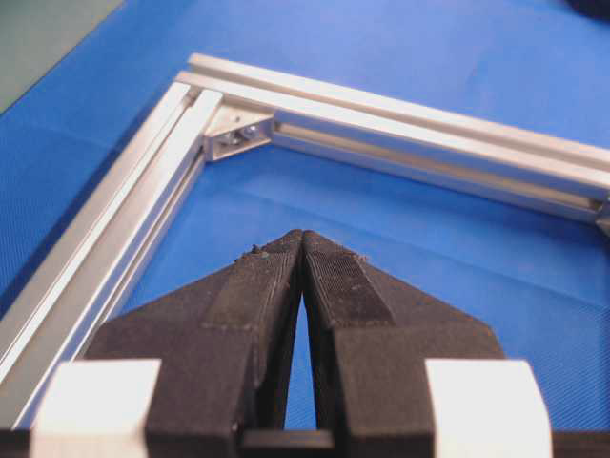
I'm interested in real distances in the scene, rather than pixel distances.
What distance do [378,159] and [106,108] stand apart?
0.162 metres

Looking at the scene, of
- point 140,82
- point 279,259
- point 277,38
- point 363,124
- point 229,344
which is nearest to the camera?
point 229,344

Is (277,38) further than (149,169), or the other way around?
(277,38)

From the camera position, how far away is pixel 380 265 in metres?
0.294

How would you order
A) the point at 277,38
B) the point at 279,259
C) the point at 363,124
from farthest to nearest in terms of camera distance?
the point at 277,38, the point at 363,124, the point at 279,259

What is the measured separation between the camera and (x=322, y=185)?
1.071 feet

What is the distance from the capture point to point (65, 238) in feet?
0.857

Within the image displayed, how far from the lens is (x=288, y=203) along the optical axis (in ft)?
1.037

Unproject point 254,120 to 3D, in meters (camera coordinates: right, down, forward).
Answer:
(-0.021, -0.056, 0.326)

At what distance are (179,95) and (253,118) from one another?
0.043 metres

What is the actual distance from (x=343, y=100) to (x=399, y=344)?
0.272m

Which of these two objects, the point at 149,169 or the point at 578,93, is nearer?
the point at 149,169

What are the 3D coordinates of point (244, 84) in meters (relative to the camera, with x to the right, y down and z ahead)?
(-0.028, -0.080, 0.346)

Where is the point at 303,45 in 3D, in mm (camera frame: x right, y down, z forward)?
(6, -122, 410)

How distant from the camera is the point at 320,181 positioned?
1.076 ft

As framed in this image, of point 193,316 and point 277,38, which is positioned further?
point 277,38

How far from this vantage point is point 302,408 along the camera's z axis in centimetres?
24.2

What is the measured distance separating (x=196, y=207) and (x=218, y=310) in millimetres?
226

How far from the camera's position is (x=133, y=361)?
7.2cm

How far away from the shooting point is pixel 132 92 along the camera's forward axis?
36.6cm

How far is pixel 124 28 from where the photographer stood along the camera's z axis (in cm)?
40.9

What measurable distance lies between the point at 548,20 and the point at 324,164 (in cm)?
24.2

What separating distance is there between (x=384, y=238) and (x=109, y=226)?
13.3 centimetres
